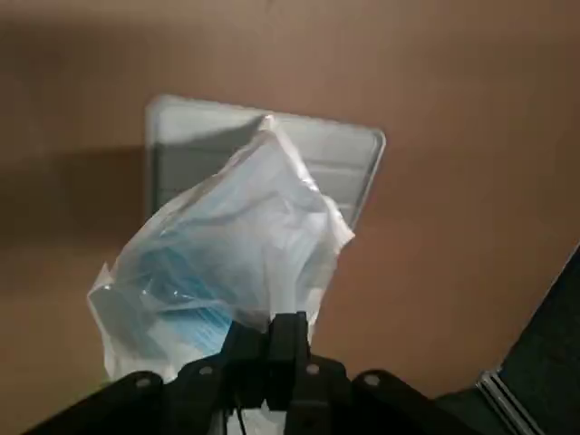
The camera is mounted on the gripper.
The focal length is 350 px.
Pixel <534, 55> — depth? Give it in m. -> 0.369 m
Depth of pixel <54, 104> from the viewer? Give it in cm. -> 27.6 cm
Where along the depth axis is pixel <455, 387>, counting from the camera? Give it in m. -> 0.787 m
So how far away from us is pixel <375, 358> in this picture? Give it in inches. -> 24.4 in
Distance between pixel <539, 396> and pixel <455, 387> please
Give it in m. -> 0.159 m
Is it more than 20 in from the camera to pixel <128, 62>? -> Nope
